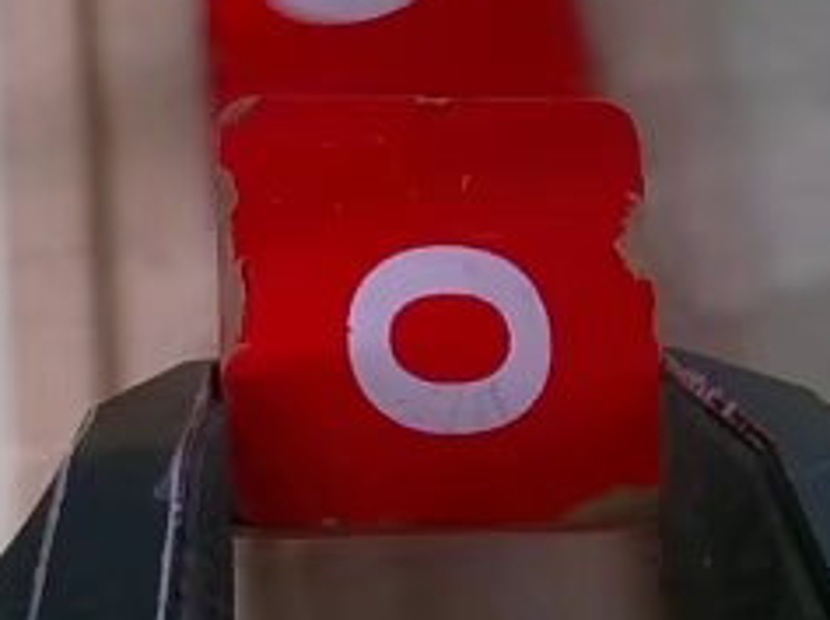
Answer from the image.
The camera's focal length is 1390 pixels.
Width-wise, the red block near <443, 355> comes in at 2.9cm.
From the viewpoint of this photo, the red block near <443, 355> is 9.7cm away.
